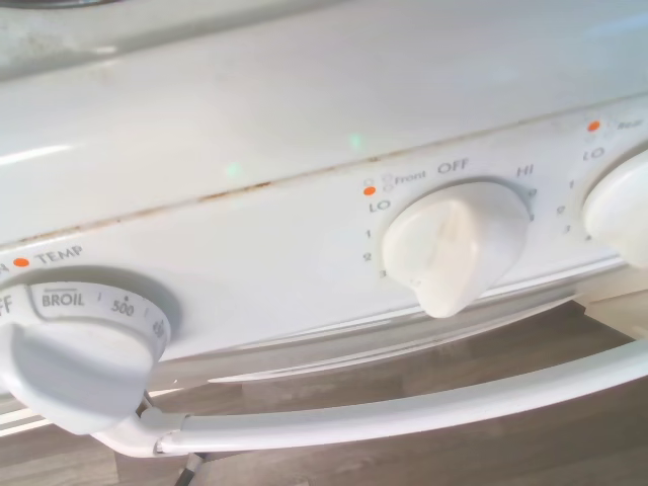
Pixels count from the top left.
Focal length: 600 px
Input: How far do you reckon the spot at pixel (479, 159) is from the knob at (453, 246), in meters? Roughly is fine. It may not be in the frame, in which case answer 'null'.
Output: 0.03 m.
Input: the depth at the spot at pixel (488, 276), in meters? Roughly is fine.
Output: 0.19 m.
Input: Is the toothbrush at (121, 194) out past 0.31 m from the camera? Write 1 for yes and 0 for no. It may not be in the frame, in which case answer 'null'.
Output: null
